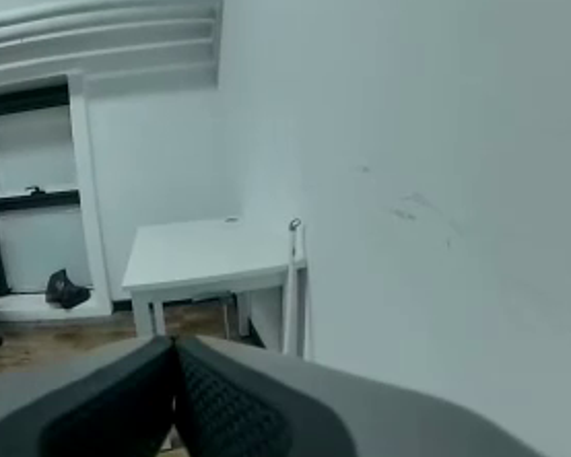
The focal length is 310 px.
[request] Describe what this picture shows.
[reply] A gripper with dark fingers is in the foreground of a pale room with a white table in the corner, a white pole-like object leaning by it, a window on the left with a dark crumpled item on its sill, and a brown floor.
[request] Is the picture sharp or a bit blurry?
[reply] The picture is a bit blurry, with soft edges and little fine detail.
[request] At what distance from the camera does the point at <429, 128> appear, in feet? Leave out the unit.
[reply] 1.8
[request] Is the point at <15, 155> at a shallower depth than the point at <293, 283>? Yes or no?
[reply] no
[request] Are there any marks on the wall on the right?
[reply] Yes, there are a few faint dark scuffs on it.
